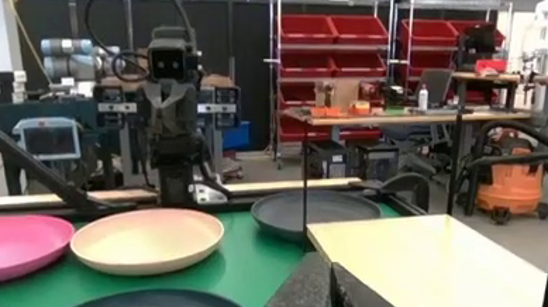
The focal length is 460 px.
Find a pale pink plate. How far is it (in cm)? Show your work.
Location: (148, 242)
Edges: (74, 250), (222, 234)
Size in pixels = √((222 - 74)² + (250 - 234)²) = 149 px
True size ≈ 18.1 cm
Depth = focal length × true size / size in pixels = 460 × 18.1 / 149 = 55.9 cm
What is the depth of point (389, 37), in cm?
411.3
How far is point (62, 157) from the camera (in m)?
2.487
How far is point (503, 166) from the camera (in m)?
2.942
